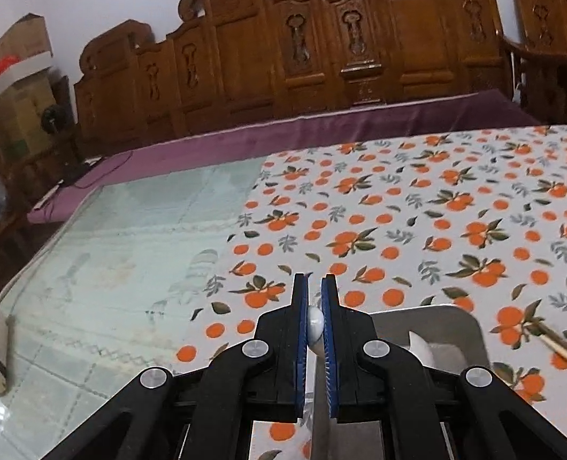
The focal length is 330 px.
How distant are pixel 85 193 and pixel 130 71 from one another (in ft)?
2.163

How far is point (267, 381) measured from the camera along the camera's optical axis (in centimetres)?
7.4

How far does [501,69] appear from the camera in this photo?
0.944 m

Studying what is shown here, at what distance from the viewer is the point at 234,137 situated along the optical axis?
3.913 ft

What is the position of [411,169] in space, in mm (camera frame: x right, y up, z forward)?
(207, 98, 501)

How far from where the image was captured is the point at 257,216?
50.4cm

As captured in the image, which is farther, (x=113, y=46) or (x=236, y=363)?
(x=113, y=46)

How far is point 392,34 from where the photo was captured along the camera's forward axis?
1.024 meters

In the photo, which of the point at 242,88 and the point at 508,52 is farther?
the point at 242,88

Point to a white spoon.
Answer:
(314,321)

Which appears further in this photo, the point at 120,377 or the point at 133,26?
the point at 133,26

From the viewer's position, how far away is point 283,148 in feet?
3.238

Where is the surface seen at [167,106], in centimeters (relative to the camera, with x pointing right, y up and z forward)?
(-54.8, 56.0, 138.3)

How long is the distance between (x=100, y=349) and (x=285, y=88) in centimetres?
114.1

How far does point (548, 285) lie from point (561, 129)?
1.527 feet

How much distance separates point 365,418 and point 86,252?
2.097ft

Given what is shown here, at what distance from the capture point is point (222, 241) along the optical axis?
18.77 inches

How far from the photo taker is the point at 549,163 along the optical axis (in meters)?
0.408
